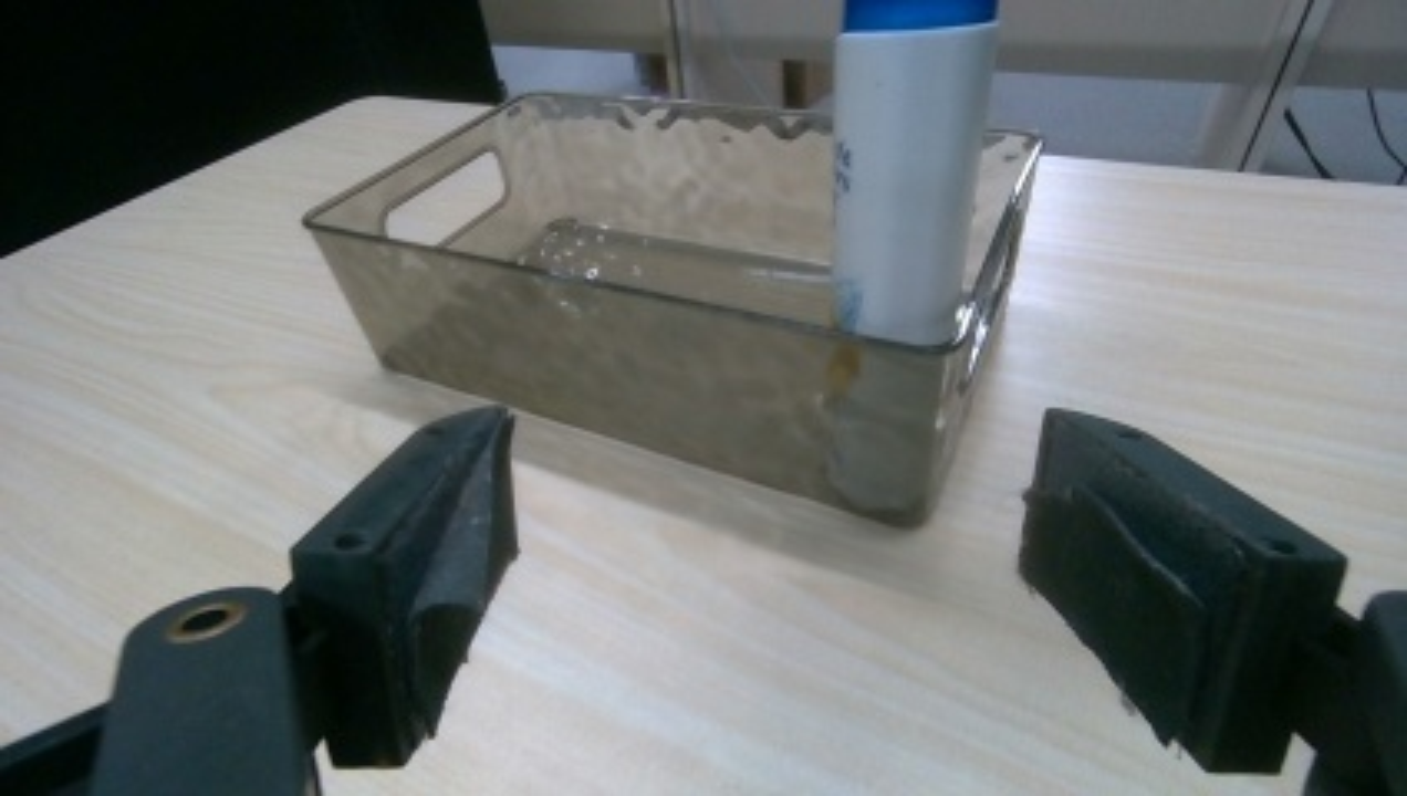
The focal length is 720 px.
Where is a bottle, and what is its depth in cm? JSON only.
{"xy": [917, 44], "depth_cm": 14.8}
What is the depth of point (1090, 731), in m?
0.186
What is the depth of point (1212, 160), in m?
1.447
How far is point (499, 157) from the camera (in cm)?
37.4
